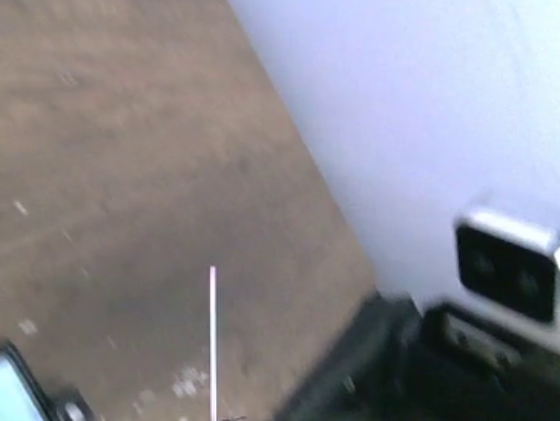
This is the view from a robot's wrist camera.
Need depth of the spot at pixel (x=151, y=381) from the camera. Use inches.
Around 15.4 inches.

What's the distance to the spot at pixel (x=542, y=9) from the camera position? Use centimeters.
It's about 66.6 centimeters away.

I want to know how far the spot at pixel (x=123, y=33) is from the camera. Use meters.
I'd say 0.538 meters.

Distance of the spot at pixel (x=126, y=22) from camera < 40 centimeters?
No

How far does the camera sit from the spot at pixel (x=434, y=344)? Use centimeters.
The camera is 29.2 centimeters from the spot at pixel (x=434, y=344).

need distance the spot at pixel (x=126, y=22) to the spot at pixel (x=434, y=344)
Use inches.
They're about 16.2 inches apart.

